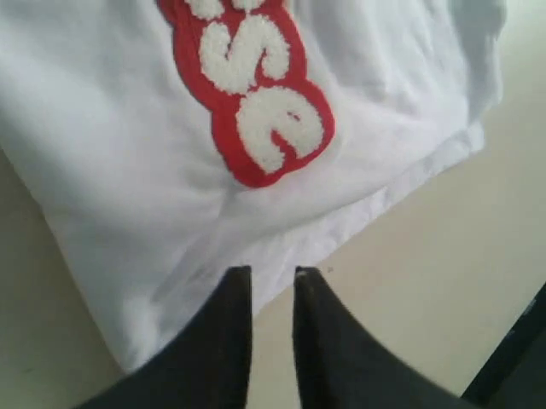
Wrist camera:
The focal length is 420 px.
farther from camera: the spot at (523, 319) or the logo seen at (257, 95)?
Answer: Of the two, the spot at (523, 319) and the logo seen at (257, 95), the farther is the spot at (523, 319).
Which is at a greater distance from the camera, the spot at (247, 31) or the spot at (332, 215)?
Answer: For the spot at (247, 31) versus the spot at (332, 215), the deeper object is the spot at (332, 215).
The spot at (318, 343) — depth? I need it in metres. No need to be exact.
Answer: In this image, the depth of the spot at (318, 343) is roughly 0.08 m.
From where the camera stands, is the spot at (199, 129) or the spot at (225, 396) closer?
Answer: Between the spot at (199, 129) and the spot at (225, 396), the one more in the foreground is the spot at (225, 396).
